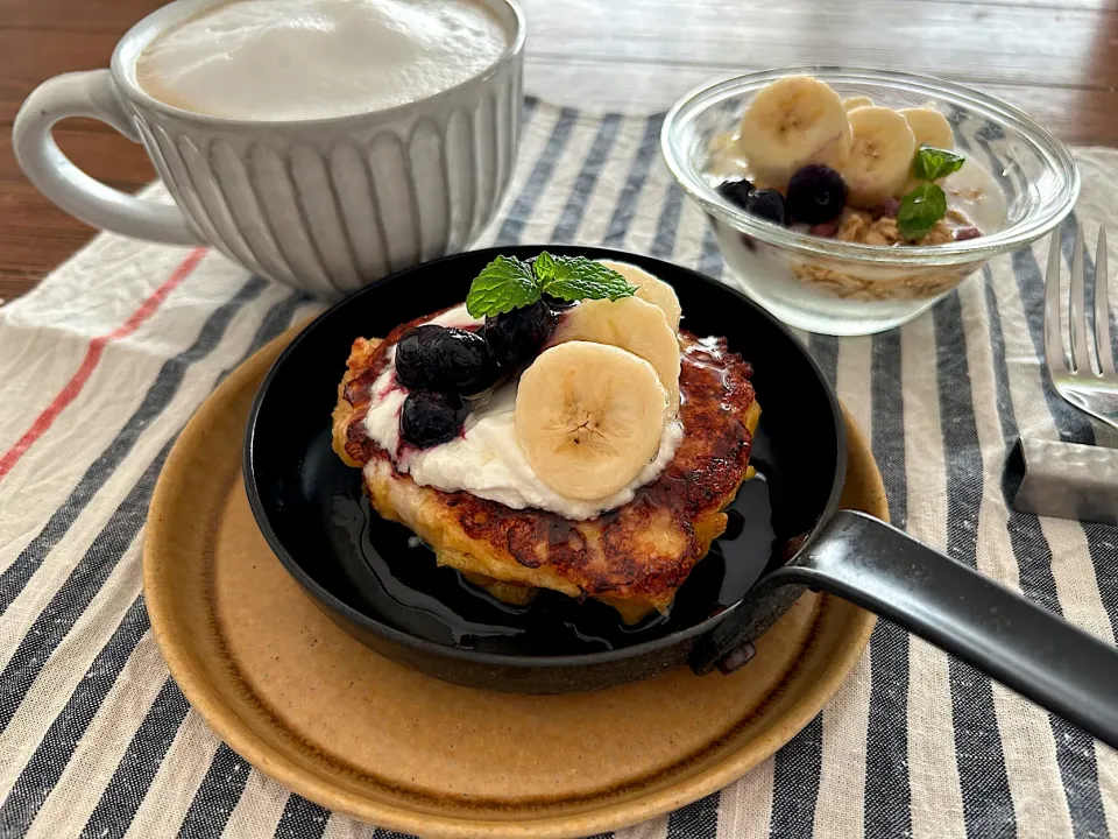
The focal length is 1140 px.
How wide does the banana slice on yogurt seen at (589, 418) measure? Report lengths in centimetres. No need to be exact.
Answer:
3 centimetres, roughly.
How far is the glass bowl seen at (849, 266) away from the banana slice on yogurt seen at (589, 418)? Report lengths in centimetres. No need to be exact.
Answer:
About 10 centimetres.
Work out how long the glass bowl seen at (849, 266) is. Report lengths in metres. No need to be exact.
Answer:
Roughly 0.10 metres at its longest.
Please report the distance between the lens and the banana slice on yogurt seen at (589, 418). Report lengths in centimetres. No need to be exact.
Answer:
23 centimetres, roughly.
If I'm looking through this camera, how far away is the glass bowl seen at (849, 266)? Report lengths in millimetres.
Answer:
Somewhere near 294 millimetres.
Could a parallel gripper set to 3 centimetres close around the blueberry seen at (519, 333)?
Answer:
Yes
